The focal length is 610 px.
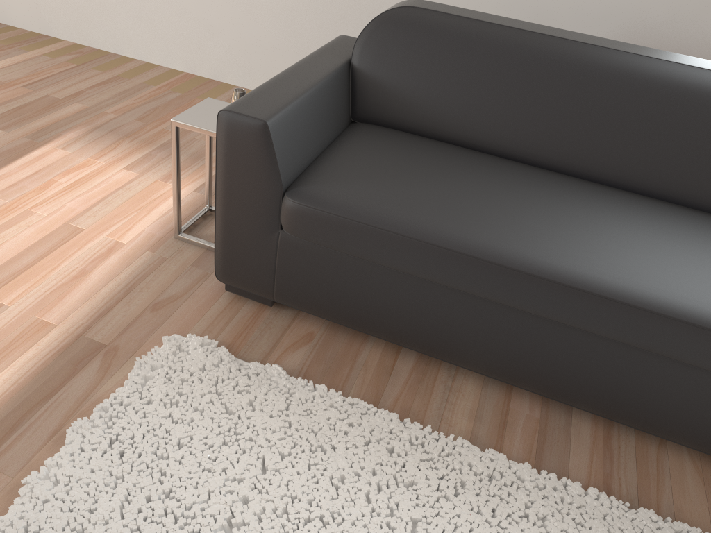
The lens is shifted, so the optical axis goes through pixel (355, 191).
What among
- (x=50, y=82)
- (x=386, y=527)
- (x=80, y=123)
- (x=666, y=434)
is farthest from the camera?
(x=50, y=82)

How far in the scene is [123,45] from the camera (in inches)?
144

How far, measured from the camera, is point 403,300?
171cm

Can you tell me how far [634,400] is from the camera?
1.59 m

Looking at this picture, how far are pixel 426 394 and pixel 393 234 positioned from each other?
0.49 metres

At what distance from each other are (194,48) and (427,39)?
1876mm

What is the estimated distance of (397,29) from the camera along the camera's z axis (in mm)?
2089

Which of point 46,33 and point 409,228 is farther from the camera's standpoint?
point 46,33

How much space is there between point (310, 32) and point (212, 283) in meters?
1.67

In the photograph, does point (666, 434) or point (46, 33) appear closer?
point (666, 434)

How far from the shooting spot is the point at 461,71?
202 centimetres

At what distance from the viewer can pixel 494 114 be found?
1.99 m

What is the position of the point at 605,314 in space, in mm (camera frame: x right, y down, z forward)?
(605, 298, 1481)

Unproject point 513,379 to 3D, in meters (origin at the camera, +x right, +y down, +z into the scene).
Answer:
(0.44, 0.53, 1.71)

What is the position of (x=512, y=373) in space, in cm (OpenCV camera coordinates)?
(44, 51, 169)

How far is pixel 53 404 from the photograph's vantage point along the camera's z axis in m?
1.54

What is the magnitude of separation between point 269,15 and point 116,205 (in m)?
1.42

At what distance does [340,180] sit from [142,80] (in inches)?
82.1

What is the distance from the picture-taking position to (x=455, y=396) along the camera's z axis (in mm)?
1733

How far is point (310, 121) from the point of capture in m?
1.85

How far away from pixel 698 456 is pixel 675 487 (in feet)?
0.49

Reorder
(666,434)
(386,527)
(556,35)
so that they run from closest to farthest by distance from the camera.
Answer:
(386,527) → (666,434) → (556,35)

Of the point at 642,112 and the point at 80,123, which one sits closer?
the point at 642,112
